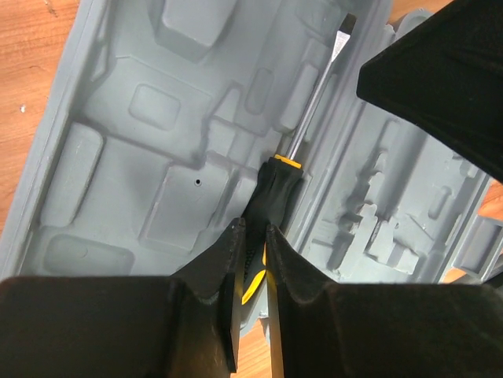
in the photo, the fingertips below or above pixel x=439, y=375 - Above.
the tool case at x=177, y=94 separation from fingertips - 2.9in.
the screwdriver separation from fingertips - 1.1in.
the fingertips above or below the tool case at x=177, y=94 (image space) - Below.
